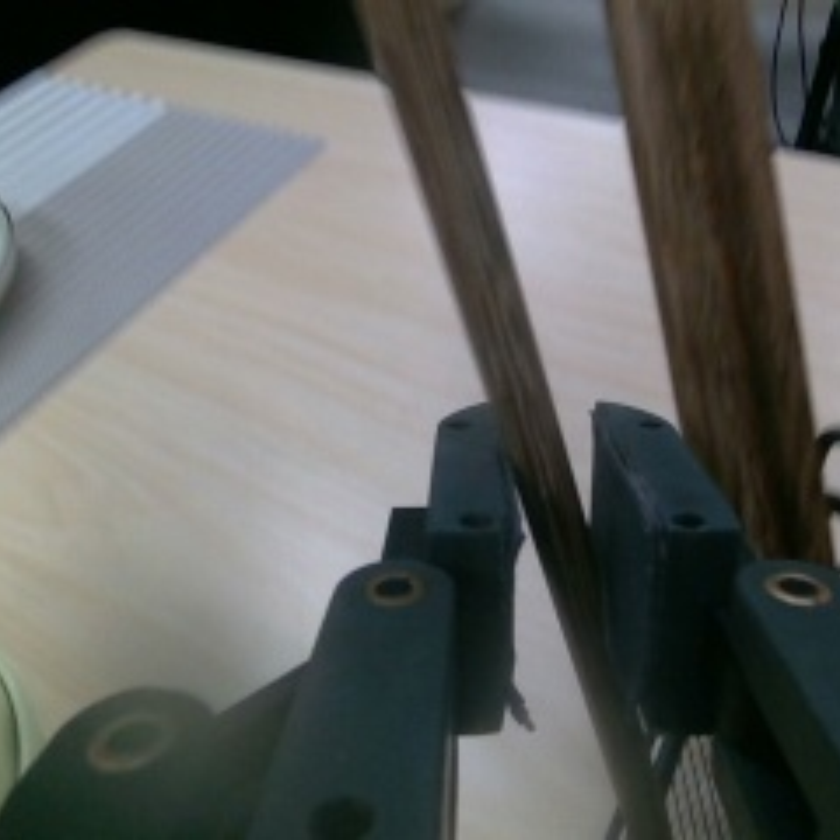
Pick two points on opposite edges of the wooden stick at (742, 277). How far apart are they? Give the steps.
True size ~ 2.2 cm
Edge pixels: (659, 292), (790, 269)
Apparent size = sqrt((790 - 659)**2 + (292 - 269)**2) = 133 px
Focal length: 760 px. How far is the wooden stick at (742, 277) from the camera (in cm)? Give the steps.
Depth = focal length * true size / apparent size = 760 * 2.2 / 133 = 12.6 cm
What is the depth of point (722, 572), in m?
0.074
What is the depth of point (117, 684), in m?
0.271
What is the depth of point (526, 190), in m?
0.429
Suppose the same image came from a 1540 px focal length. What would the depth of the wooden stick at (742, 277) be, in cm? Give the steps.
Depth = focal length * true size / apparent size = 1540 * 2.2 / 133 = 25.5 cm
